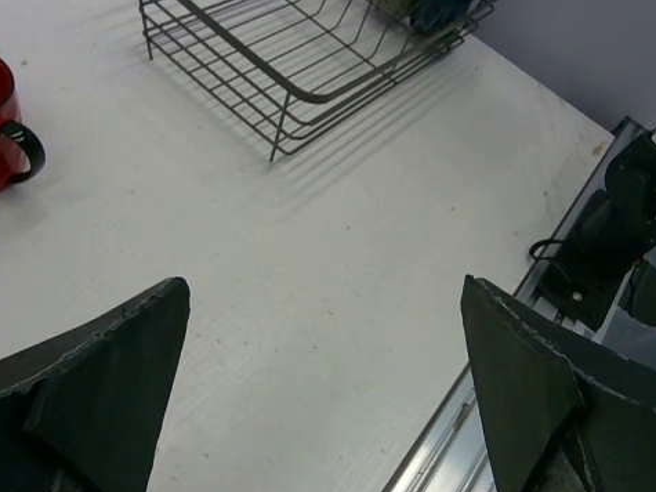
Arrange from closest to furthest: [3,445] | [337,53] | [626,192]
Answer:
[3,445] → [626,192] → [337,53]

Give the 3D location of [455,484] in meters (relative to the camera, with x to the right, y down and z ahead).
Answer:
(0.093, 0.175, 0.397)

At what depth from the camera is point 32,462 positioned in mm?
78

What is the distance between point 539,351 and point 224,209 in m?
0.41

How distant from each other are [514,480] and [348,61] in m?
0.61

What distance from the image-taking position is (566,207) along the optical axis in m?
0.61

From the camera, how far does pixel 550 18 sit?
738mm

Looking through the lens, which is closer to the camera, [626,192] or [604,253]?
[626,192]

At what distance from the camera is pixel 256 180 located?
1.665 feet

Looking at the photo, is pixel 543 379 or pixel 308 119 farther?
pixel 308 119

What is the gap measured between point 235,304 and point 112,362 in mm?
333

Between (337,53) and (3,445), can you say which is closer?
(3,445)

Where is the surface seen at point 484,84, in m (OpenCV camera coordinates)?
(0.210, -0.217, 0.707)

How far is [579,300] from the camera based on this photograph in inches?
20.39

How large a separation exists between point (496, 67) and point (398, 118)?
0.23 m

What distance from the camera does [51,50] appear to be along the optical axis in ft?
1.73

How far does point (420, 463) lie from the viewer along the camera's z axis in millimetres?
400

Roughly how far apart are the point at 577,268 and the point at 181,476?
0.41 m

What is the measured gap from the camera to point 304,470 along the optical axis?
37.8 centimetres

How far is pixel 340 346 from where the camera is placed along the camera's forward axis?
43.8 cm

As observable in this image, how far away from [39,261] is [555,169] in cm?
56.2

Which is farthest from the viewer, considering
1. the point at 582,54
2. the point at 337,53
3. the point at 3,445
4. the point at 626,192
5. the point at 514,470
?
the point at 582,54

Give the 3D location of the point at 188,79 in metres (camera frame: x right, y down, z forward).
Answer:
(-0.144, -0.173, 0.556)
